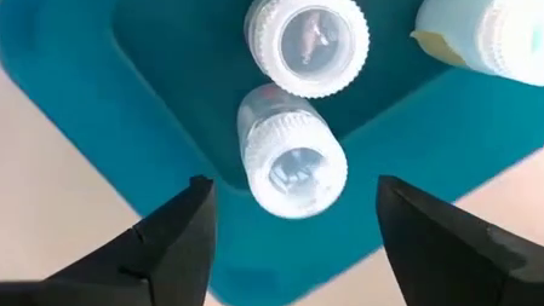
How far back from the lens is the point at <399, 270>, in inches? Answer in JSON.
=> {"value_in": 3.8}
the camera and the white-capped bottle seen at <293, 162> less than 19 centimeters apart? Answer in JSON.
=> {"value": true}
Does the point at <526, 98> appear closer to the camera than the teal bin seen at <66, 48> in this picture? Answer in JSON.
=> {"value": false}
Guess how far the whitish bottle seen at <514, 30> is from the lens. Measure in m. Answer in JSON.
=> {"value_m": 0.117}
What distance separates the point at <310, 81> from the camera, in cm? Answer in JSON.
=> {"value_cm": 11.4}
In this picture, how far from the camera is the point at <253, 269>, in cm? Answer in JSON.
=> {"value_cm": 15.0}
